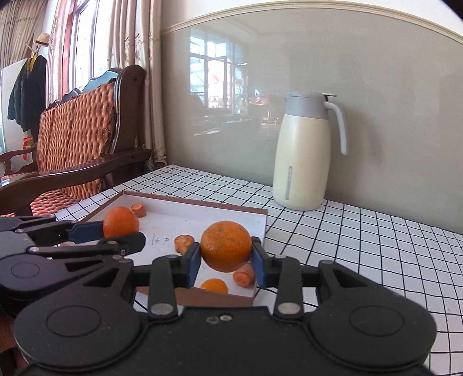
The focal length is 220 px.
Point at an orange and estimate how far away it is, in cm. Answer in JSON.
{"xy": [225, 243], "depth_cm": 13.3}
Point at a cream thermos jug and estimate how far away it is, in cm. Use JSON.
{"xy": [304, 138], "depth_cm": 43.3}
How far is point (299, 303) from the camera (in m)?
0.06
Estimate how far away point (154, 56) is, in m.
0.67
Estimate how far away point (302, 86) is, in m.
0.51
